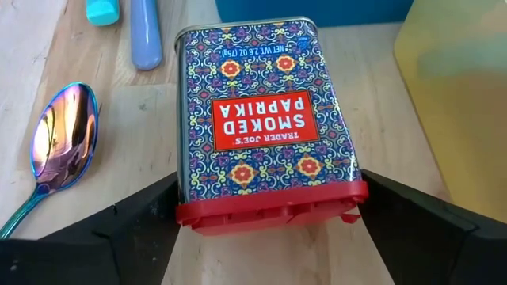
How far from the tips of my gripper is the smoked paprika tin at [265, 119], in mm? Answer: Estimated at 34 mm.
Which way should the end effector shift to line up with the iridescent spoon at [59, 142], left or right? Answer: Easy: left.
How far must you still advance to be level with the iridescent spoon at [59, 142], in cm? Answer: Close to 1.5 cm.
